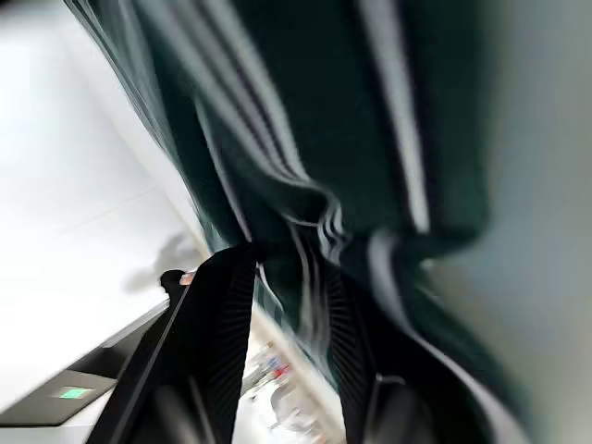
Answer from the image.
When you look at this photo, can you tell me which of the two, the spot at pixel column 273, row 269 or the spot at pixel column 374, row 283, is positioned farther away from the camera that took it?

The spot at pixel column 273, row 269, I'd say.

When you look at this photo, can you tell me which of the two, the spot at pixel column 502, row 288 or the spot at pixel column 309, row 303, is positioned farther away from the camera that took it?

The spot at pixel column 309, row 303 is further.

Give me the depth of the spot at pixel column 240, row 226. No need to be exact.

Roughly 102 mm from the viewpoint.

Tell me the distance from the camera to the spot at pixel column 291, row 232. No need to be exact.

Its depth is about 86 mm.

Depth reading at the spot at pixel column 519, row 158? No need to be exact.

38 mm.

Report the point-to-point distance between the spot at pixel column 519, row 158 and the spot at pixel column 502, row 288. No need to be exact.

About 24 mm.

